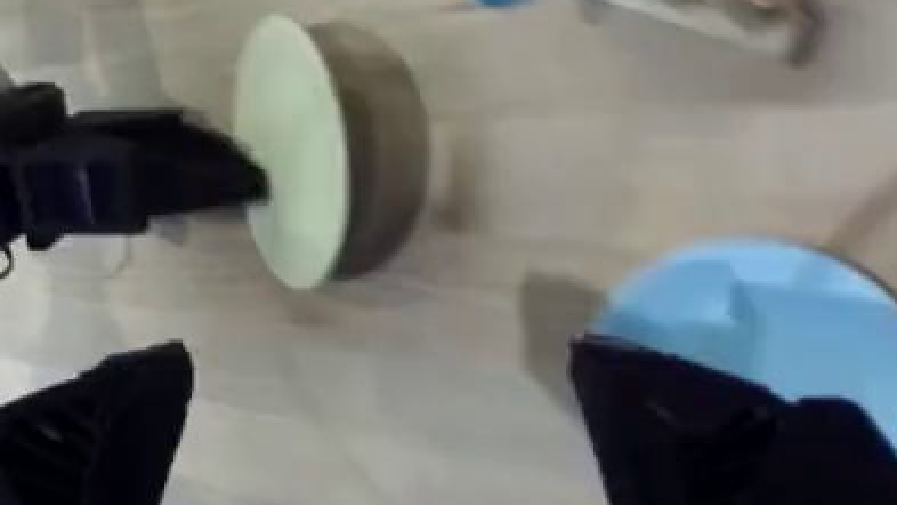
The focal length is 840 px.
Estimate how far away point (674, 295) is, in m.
0.291
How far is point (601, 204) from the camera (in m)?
0.310
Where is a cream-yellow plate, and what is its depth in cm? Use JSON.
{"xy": [291, 135], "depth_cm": 36.5}
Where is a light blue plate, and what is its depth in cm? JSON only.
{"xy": [754, 307], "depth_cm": 27.7}
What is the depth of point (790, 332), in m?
0.271
